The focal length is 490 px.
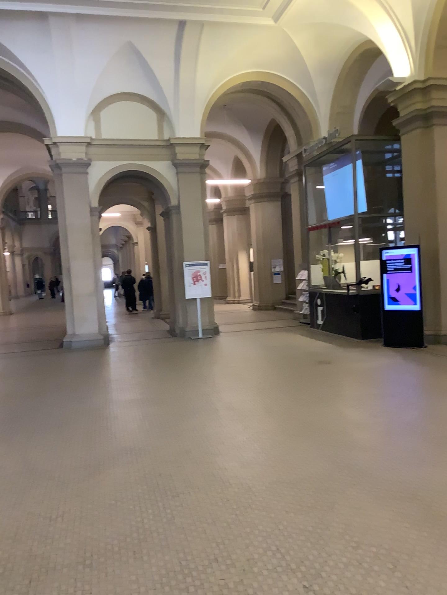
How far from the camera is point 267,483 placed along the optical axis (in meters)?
3.58

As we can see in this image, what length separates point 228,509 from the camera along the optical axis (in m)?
3.24

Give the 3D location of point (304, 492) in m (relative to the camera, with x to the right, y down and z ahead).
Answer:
(0.57, 1.39, 3.40)

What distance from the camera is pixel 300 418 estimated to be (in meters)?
4.94

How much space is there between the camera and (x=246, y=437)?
456cm

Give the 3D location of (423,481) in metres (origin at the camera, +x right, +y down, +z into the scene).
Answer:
(1.42, 1.34, 3.48)

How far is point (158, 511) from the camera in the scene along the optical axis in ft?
10.7

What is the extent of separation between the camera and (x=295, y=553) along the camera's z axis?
2.70m

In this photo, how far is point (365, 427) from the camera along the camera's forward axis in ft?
15.0

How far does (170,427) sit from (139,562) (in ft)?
7.30

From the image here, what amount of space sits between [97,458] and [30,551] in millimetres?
1380

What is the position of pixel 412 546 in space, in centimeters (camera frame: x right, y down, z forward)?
(104, 140, 270)

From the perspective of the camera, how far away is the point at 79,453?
173 inches

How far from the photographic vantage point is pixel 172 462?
4.07m
